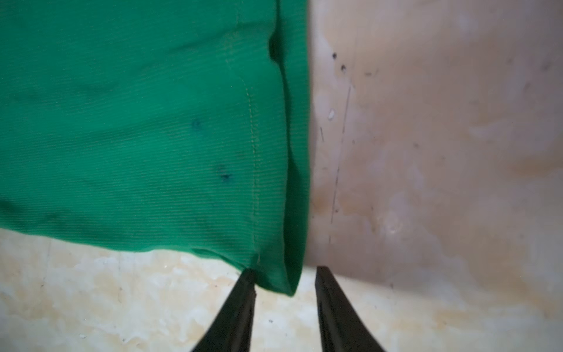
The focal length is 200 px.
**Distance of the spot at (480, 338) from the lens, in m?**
0.094

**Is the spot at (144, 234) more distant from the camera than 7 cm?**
yep

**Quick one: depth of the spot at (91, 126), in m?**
0.099

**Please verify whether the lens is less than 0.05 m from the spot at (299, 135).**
nope

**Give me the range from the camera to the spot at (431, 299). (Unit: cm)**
9.4

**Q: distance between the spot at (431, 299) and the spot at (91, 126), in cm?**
18.4

